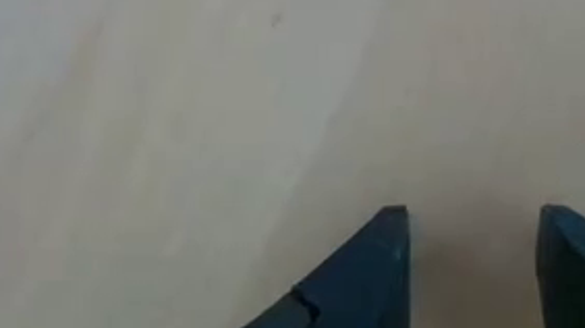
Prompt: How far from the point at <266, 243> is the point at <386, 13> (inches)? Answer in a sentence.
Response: distance from the point at <386, 13> to the point at <266, 243> is roughly 1.8 inches

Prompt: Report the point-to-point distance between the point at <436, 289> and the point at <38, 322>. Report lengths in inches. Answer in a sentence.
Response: distance from the point at <436, 289> to the point at <38, 322> is roughly 2.6 inches

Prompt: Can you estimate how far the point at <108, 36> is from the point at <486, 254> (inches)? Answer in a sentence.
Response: The distance of the point at <486, 254> from the point at <108, 36> is about 3.0 inches.

